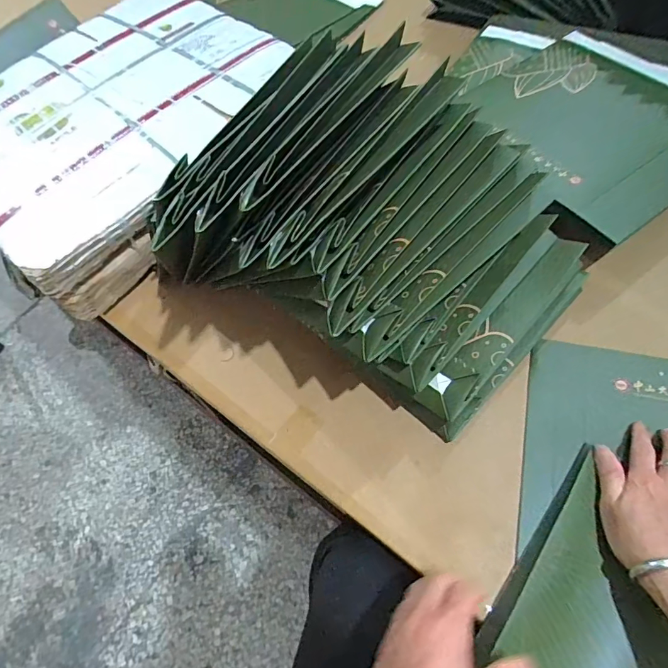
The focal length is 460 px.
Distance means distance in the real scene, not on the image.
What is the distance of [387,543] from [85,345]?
1.338 metres

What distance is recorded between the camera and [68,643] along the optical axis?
1.077m

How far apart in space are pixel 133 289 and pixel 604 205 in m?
0.619

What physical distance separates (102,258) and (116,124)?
20.0 cm

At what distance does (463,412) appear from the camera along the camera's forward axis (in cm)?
48.2

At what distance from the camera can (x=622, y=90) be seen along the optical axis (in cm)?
60.9

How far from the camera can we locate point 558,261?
511 millimetres

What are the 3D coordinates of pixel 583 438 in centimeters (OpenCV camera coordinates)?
(26.8, 11.3, 49.0)

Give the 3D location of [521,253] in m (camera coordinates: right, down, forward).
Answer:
(0.202, -0.086, 0.489)

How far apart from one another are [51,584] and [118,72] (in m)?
1.185

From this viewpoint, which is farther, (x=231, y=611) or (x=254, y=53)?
(x=231, y=611)

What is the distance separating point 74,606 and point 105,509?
0.741 ft

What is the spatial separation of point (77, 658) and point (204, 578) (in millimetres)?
328

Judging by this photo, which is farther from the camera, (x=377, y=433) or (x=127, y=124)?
(x=127, y=124)

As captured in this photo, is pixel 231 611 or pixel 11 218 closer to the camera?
pixel 11 218

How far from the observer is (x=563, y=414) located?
1.667 ft

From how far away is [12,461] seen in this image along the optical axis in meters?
1.312

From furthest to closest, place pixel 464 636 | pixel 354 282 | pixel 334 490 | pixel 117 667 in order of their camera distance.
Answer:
pixel 117 667 > pixel 334 490 > pixel 354 282 > pixel 464 636

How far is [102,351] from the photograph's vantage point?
145.0cm

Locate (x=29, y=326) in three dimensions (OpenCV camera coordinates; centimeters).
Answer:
(-103.0, -2.7, 154.3)

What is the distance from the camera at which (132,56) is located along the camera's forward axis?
701 mm

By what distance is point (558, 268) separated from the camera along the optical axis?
0.512 metres

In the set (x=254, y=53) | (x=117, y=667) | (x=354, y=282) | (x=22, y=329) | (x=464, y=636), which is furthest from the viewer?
(x=22, y=329)
